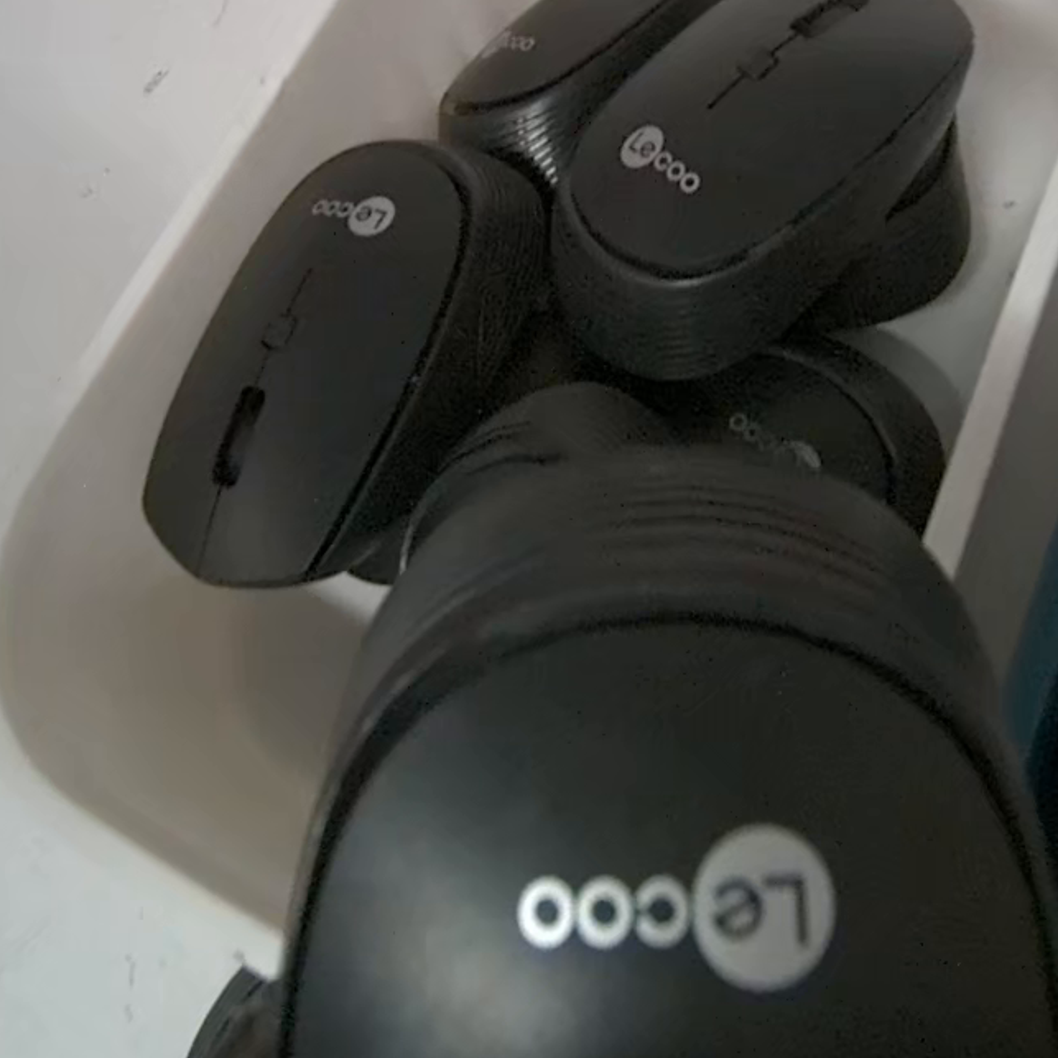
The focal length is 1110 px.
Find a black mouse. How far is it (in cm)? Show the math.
Location: (344, 367)
Opposite edges: (226, 583), (465, 151)
Apparent span = sqrt((465 - 226)^2 + (583 - 151)^2) = 494 px
Real span: about 8.9 cm
Depth = focal length * real span / apparent span = 1110 * 8.9 / 494 = 20.0 cm
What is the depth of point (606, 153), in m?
0.22
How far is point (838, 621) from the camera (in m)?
0.08
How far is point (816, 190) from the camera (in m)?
0.20
